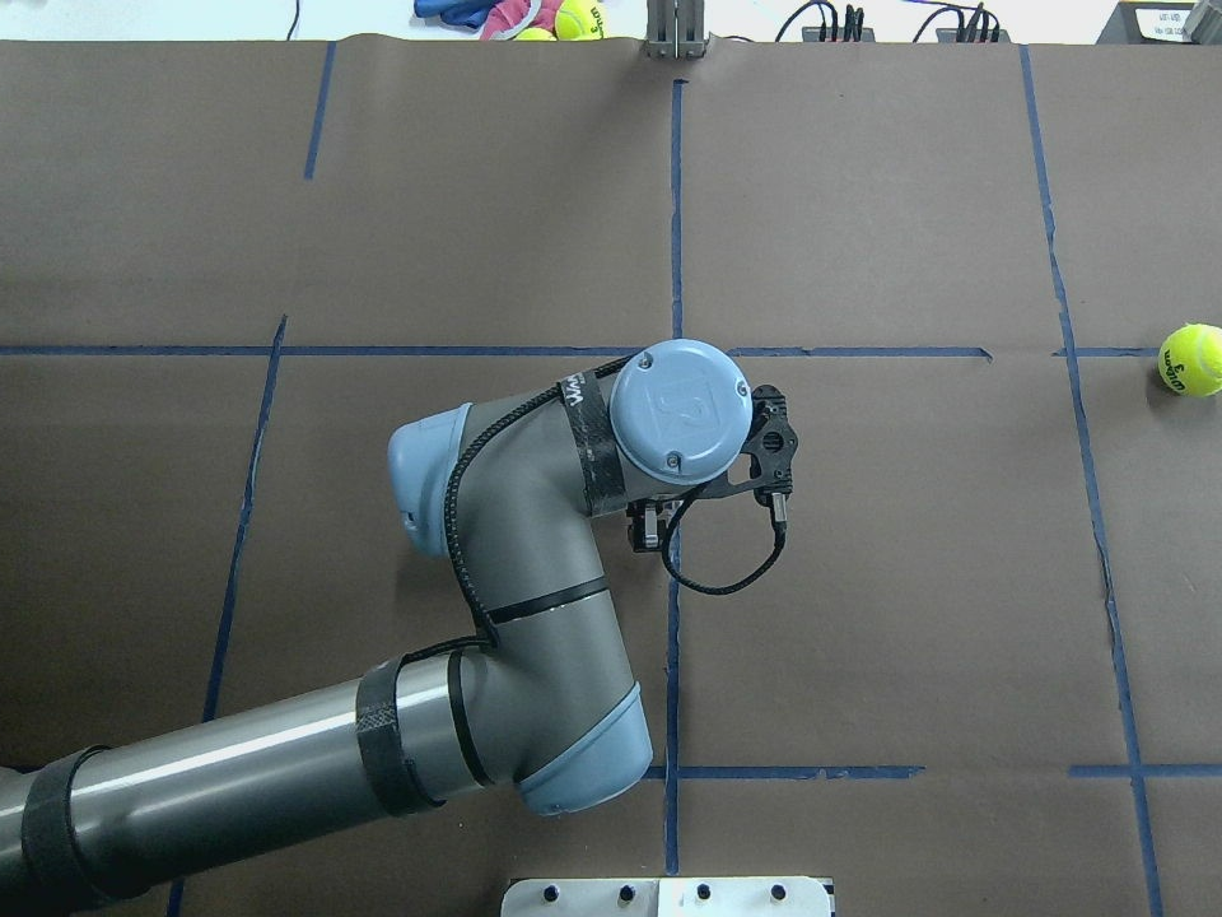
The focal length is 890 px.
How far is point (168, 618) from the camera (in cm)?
79.6
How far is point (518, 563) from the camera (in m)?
0.45
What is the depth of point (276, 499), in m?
0.83
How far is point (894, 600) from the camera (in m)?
0.81
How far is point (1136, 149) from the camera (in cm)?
98.6
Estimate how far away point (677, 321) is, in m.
0.91
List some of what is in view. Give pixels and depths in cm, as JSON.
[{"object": "yellow tennis ball", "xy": [1194, 359], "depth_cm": 83.6}, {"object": "aluminium frame post", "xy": [675, 28], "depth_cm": 99.2}, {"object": "small metal cup", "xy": [1208, 22], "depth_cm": 107.8}, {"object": "blue and pink cloth", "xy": [499, 21], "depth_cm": 116.5}]
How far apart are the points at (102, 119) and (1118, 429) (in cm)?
113.0
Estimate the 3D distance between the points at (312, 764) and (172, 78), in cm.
91.8
